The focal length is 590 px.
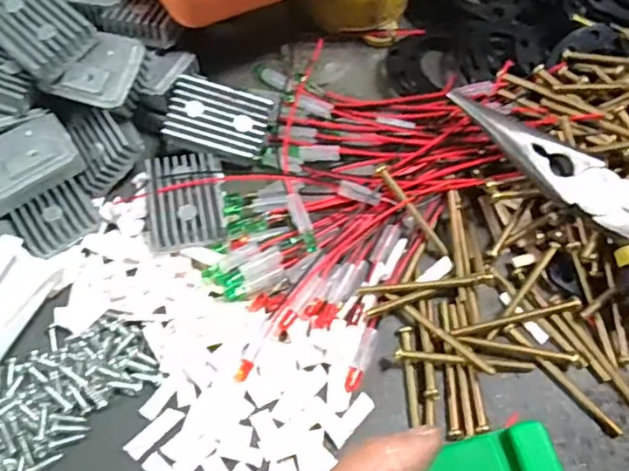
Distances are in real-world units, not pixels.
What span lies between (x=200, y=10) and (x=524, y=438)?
21.4cm

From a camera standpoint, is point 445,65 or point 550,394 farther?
point 445,65

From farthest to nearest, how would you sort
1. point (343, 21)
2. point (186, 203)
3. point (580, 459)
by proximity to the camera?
1. point (343, 21)
2. point (186, 203)
3. point (580, 459)

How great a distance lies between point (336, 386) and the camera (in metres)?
0.24

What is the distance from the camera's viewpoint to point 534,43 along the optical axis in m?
0.31

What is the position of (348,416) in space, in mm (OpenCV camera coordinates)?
(13, 71, 232)

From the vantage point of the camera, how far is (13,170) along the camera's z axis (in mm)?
254

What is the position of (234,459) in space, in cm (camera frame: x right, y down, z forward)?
(-3.0, 8.5, 22.5)

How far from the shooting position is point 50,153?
258 millimetres

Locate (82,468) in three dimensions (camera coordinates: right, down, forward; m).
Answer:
(-0.089, 0.090, 0.229)

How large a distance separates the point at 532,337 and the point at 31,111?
245 millimetres

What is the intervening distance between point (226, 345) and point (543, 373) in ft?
0.42

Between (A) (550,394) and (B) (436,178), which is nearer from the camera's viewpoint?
(A) (550,394)

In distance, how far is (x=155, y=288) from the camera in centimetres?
25.5

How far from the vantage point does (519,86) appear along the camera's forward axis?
0.918 feet

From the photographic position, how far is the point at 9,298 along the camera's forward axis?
246 mm

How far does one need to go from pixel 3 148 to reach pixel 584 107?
10.19 inches

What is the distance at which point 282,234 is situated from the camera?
258 mm

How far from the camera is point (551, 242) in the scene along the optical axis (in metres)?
0.25

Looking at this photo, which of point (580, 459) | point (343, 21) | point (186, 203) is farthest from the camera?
point (343, 21)

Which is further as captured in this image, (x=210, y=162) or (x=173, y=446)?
(x=210, y=162)

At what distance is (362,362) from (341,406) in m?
0.02

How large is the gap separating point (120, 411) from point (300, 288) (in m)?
0.09
